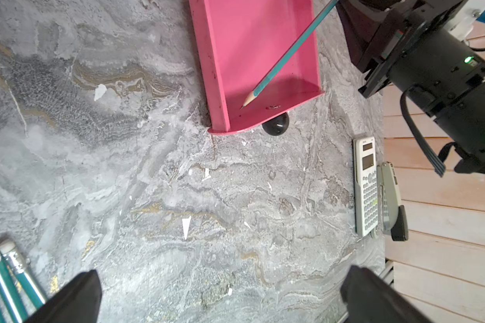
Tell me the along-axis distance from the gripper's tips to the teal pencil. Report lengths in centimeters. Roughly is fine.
20 cm
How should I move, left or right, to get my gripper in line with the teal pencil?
right
